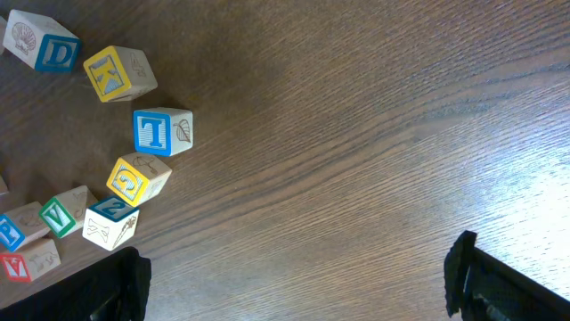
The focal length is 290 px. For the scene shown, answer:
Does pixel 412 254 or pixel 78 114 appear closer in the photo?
pixel 412 254

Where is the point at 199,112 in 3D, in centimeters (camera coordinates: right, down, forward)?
(-6.5, -3.7, 22.7)

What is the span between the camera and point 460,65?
7.05 inches

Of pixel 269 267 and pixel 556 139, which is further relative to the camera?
pixel 269 267

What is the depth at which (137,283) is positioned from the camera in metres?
0.087

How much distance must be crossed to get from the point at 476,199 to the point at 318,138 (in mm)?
115

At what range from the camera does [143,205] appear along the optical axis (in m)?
0.262

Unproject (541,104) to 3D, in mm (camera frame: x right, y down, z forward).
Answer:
(158, -33, 174)

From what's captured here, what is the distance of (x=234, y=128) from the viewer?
224 millimetres

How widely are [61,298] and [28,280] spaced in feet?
1.029

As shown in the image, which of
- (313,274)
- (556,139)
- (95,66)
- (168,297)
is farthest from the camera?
(168,297)

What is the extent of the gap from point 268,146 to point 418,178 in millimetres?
110

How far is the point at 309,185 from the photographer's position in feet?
0.725

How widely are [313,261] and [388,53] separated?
16.6 centimetres

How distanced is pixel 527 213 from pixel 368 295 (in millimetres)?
127

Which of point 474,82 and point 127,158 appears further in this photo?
point 127,158

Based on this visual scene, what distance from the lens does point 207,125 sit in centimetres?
22.8

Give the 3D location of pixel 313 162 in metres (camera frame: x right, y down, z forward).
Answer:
(0.023, 0.002, 0.216)

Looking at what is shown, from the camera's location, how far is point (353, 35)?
18.9 cm

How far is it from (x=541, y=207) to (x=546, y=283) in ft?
0.189

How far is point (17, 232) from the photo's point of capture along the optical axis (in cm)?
26.6

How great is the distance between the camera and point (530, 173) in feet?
0.605

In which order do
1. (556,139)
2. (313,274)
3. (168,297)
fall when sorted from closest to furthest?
(556,139)
(313,274)
(168,297)
